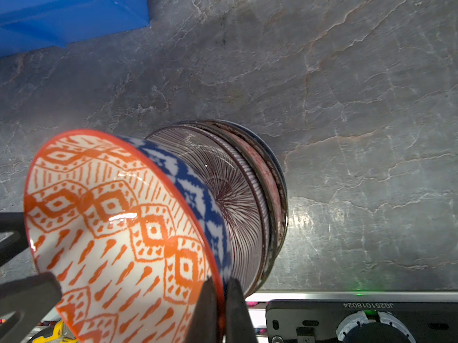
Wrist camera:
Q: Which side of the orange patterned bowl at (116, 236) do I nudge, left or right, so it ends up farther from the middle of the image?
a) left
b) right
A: b)
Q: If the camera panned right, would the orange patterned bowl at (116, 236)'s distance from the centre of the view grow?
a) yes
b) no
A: a)
